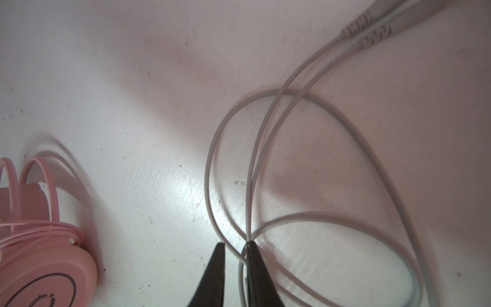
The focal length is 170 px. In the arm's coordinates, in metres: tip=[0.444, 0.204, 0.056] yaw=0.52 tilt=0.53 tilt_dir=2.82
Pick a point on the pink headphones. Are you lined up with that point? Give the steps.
Pink headphones: at (48, 271)
Spot straight below the gripper: (253, 218)
Error right in the picture ≈ -0.200 m
Error up in the picture ≈ -0.066 m
Picture right, in the arm's axes = (cos(yaw), sin(yaw)) = (cos(0.52), sin(0.52)) = (0.868, 0.497)
Picture up, in the arm's axes = (-sin(yaw), cos(yaw)) = (-0.497, 0.868)
Move = error right * picture right + error up * picture up = -0.200 * (0.868, 0.497) + (-0.066) * (-0.497, 0.868) = (-0.141, -0.157) m
New position = tip + move = (0.444, 0.204) + (-0.141, -0.157) = (0.303, 0.047) m
Length of the move = sqrt((-0.141)^2 + (-0.157)^2) = 0.211 m
Lined up (within 0.02 m)? 0.211 >= 0.02, so no
